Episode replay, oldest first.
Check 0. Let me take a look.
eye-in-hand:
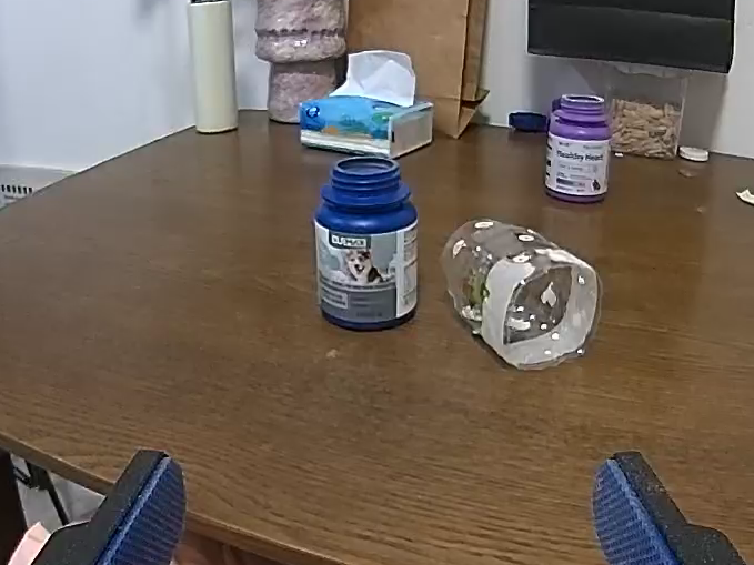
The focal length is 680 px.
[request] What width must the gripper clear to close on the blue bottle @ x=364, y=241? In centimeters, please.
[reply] 6.3cm
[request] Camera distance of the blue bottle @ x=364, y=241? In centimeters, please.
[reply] 40.0cm
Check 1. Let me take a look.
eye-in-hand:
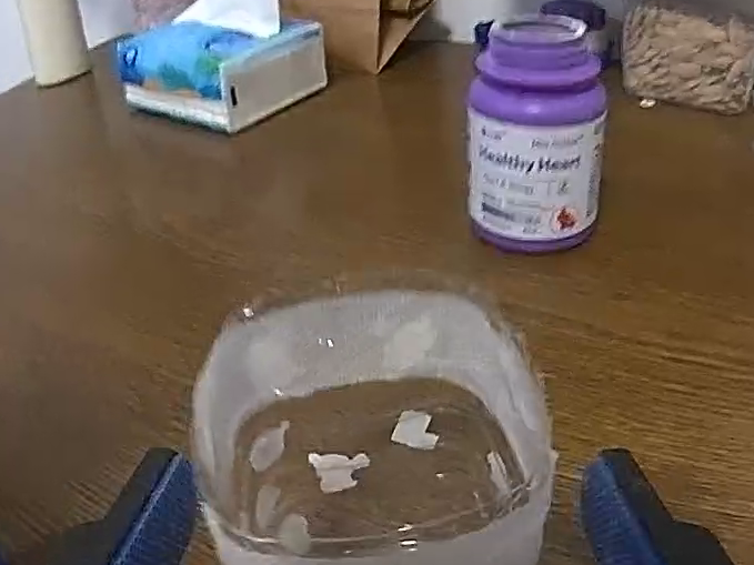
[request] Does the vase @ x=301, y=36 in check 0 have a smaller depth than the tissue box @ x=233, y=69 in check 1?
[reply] no
